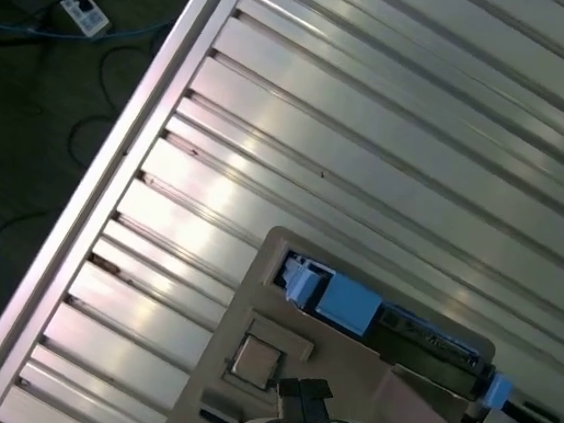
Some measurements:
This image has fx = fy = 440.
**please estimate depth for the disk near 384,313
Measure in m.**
0.210

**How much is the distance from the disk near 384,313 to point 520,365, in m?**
0.237

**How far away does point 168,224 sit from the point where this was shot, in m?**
0.360

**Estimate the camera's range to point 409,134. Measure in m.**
0.375

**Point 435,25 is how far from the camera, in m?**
0.382

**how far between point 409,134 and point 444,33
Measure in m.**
0.094

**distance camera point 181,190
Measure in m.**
0.362

